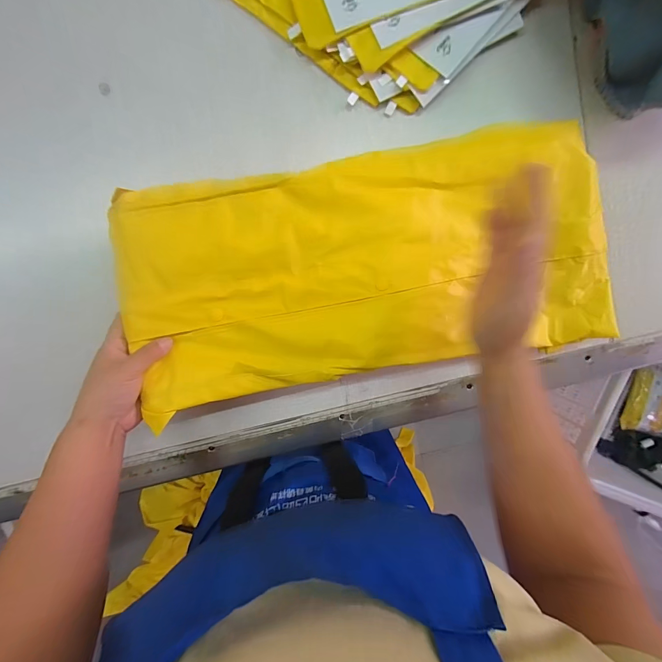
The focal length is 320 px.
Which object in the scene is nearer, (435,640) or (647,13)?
(435,640)

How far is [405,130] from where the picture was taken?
1.376 feet

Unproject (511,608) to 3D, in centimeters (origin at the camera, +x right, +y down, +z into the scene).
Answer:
(10.1, 15.4, 18.2)

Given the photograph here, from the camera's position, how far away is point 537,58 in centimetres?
41.6

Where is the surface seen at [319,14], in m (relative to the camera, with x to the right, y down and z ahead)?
(-0.013, -0.377, 0.377)

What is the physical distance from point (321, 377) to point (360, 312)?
8.4cm

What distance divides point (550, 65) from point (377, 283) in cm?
39.7

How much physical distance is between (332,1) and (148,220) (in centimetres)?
33.4

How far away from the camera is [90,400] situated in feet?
1.07

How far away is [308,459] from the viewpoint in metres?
0.44

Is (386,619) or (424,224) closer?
(386,619)

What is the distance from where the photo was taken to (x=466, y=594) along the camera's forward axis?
17.7 centimetres

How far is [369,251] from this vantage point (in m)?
0.34

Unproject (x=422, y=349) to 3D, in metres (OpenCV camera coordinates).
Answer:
(0.104, 0.020, 0.364)

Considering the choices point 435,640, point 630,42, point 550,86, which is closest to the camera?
point 435,640

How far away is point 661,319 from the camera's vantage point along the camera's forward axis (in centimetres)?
49.3

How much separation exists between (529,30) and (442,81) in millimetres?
151

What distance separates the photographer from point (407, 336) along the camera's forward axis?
358 millimetres

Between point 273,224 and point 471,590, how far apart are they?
13.14 inches

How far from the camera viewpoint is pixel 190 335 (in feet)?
1.19

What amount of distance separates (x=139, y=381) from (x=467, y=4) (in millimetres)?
575

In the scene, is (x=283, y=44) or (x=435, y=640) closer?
(x=435, y=640)

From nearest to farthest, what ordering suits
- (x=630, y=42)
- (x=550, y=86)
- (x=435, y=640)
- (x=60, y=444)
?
(x=435, y=640), (x=60, y=444), (x=630, y=42), (x=550, y=86)
